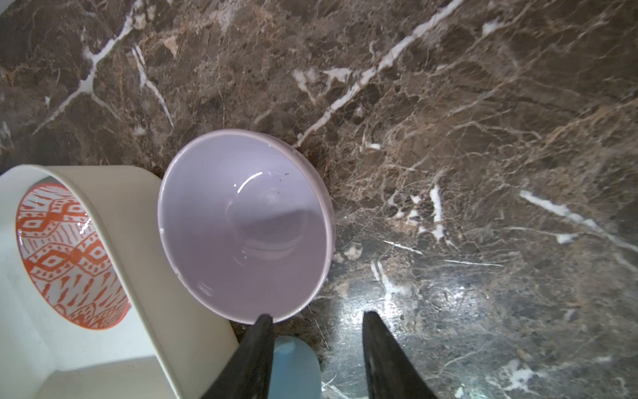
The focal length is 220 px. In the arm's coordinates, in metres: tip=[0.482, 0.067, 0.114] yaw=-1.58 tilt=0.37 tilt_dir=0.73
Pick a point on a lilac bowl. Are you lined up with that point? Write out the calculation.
Lilac bowl: at (243, 224)
Spot straight below the gripper: (346, 238)
Gap right in the picture ≈ -0.081 m
Gap up in the picture ≈ 0.012 m
Picture right, in the arm's axes = (cos(yaw), sin(yaw)) = (cos(-1.58), sin(-1.58)) = (-0.009, -1.000)
Picture up, in the arm's axes = (-sin(yaw), cos(yaw)) = (1.000, -0.009)
Move = gap right × picture right + gap up × picture up = -0.081 × (-0.009, -1.000) + 0.012 × (1.000, -0.009) = (0.013, 0.081) m
Goal = tip + move = (0.482, 0.067) + (0.013, 0.081) = (0.495, 0.148) m
Distance to move = √(0.013² + 0.081²) = 0.082 m
Lined up (within 0.02 m)? 0.082 ≥ 0.02, so no
